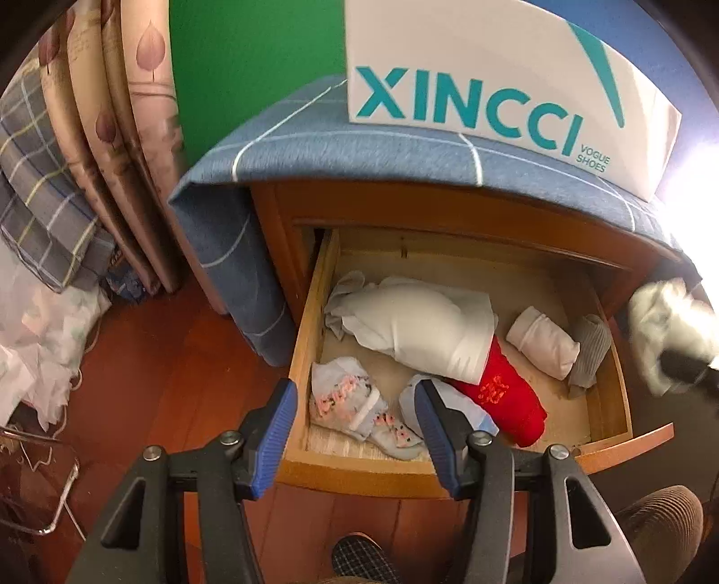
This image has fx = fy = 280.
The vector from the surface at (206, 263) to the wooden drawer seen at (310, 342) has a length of 118 millimeters.
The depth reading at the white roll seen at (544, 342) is 256 millimeters.
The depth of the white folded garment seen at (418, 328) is 237 millimeters.
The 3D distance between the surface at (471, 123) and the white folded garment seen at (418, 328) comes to 172 millimeters.
